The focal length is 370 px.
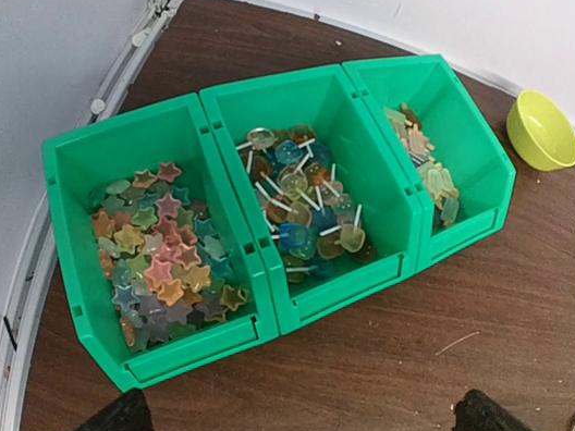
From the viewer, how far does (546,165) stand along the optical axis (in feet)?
1.197

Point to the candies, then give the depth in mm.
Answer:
(159, 248), 271 mm

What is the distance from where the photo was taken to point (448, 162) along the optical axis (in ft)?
1.163

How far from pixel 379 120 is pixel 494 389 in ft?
0.910

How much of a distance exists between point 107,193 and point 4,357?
0.651 ft

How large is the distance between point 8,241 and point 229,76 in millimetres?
276

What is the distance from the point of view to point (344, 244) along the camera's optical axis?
11.77 inches

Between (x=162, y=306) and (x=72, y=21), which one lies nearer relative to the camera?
(x=162, y=306)

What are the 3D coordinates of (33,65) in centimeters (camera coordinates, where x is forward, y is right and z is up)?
(25.1, -22.3, 13.2)

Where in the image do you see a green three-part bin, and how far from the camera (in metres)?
[228,171], 0.237 metres

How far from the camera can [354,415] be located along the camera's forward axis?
26.6 cm

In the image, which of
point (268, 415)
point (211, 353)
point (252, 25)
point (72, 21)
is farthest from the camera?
point (252, 25)

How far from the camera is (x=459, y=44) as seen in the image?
427 mm

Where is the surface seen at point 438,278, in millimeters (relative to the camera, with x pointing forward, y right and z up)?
(323, 142, -59)

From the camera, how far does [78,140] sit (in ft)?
0.749

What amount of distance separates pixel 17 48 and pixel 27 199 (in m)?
0.147

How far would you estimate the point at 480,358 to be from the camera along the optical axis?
30.1 centimetres

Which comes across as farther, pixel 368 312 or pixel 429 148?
pixel 429 148

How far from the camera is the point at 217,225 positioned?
0.890 feet
